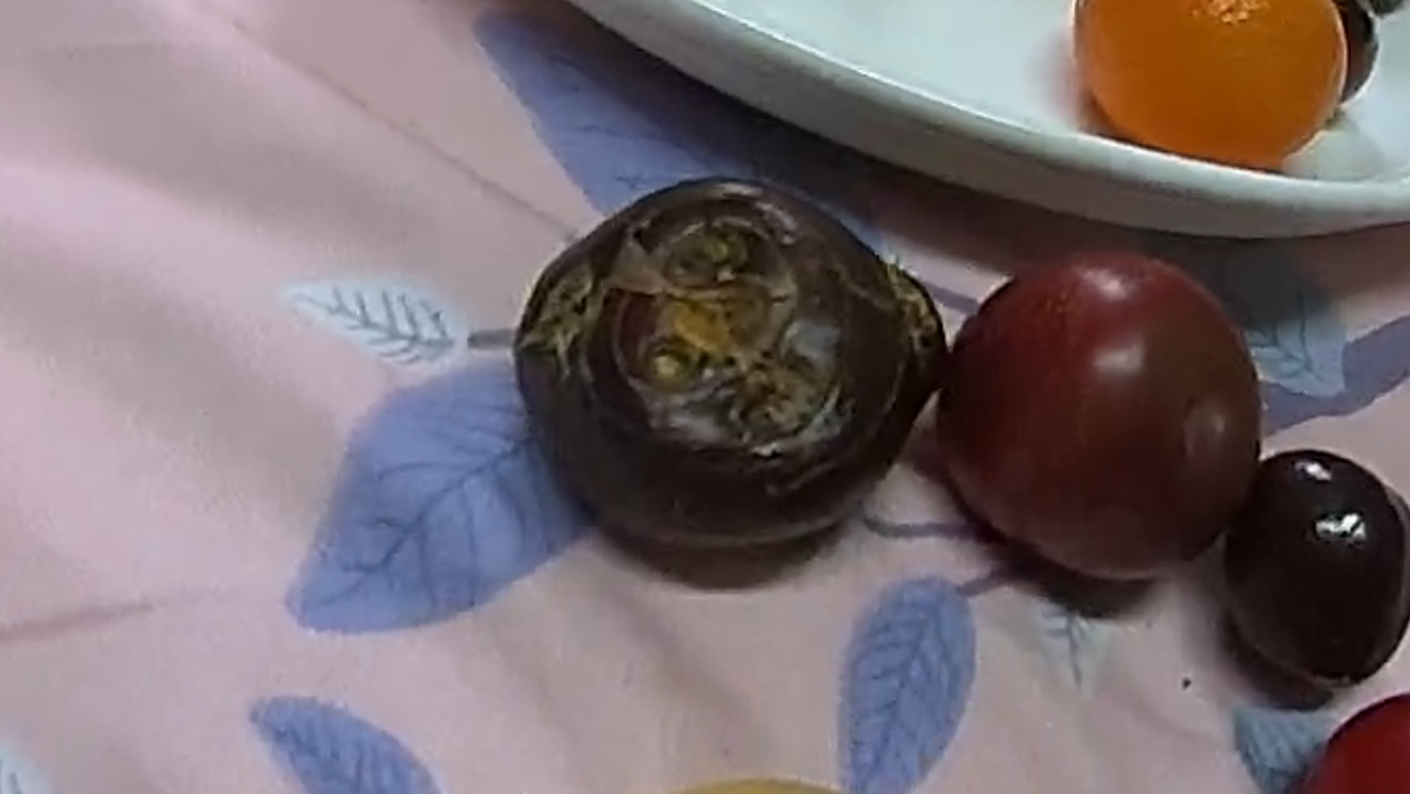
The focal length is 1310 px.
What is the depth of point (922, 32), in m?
0.211
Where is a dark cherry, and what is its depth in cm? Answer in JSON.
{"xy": [1326, 561], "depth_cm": 14.8}
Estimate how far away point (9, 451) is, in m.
0.140
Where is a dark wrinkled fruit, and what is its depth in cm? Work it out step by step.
Location: (727, 359)
Edges: (560, 252), (869, 492)
Size in pixels = sqrt((869 - 560)^2 + (492 - 252)^2) = 391 px
True size: about 4.5 cm
Depth = focal length * true size / size in pixels = 1310 * 4.5 / 391 = 15.1 cm
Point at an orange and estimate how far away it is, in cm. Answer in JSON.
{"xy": [1205, 26], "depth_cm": 18.0}
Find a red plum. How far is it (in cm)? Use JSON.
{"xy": [1094, 412], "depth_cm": 13.9}
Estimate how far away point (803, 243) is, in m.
0.144
